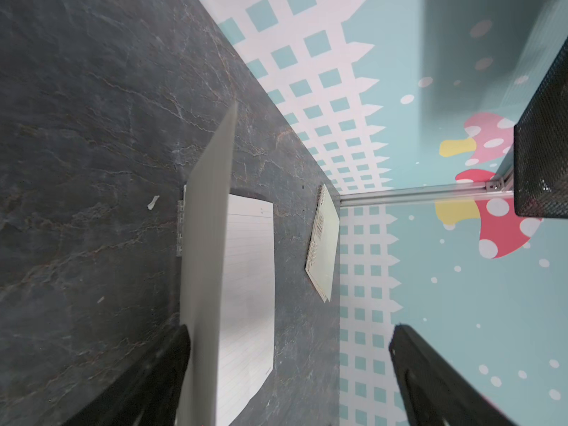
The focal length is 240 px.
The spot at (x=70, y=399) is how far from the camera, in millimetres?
around 138 mm
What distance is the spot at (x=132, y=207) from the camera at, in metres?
around 0.172 m
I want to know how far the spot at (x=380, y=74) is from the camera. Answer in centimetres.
around 35.2 cm
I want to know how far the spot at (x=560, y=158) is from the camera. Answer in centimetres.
around 24.7 cm
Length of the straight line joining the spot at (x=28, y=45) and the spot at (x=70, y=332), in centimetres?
around 14.9 cm
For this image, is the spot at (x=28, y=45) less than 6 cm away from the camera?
no
